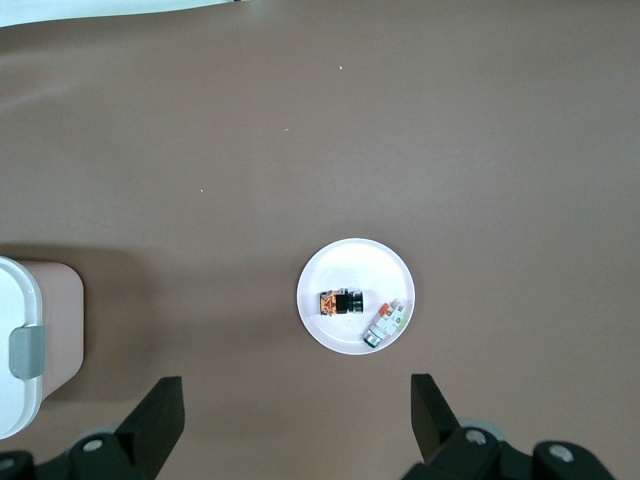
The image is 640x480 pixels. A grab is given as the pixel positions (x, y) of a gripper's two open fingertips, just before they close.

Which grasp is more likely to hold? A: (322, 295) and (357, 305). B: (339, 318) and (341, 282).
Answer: B

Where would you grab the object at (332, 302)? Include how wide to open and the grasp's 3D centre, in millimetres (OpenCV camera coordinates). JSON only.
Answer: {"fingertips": [[340, 284], [342, 317]], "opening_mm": 53, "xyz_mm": [31, 94, 617]}

